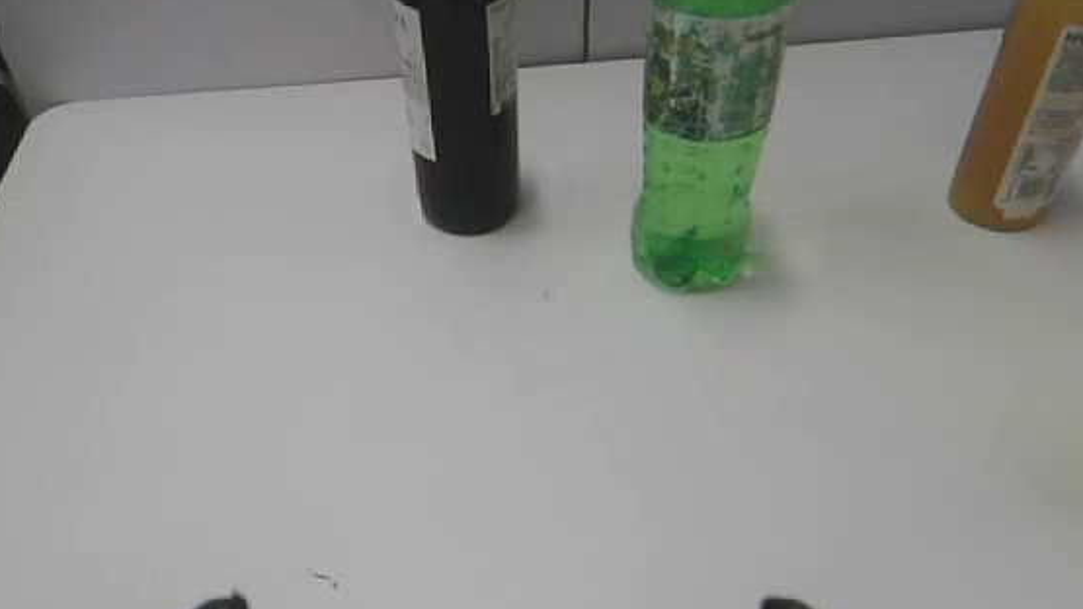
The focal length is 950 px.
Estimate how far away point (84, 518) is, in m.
0.39
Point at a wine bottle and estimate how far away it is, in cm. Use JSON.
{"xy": [459, 112], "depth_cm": 46.7}
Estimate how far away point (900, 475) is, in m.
0.40
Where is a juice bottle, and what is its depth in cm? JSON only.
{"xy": [1031, 121], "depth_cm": 45.8}
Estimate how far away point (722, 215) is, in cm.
44.8
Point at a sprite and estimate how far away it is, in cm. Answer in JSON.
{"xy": [703, 139], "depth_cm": 41.7}
